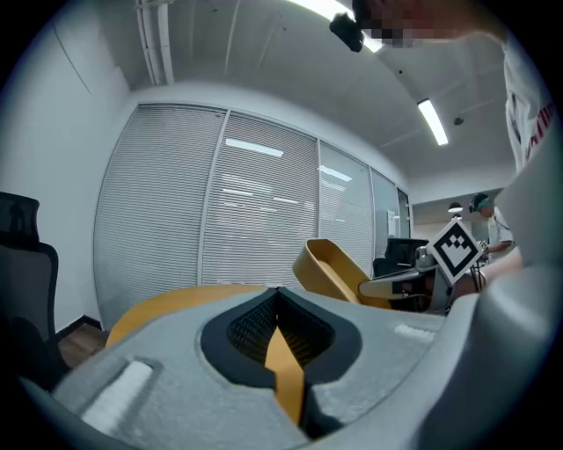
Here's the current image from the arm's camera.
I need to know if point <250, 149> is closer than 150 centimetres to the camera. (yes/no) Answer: Yes.
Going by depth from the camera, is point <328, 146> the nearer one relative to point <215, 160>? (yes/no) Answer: No.
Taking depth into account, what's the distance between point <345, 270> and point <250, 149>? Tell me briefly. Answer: It's about 128.6 centimetres.
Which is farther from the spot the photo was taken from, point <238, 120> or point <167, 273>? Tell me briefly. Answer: Farther: point <238, 120>
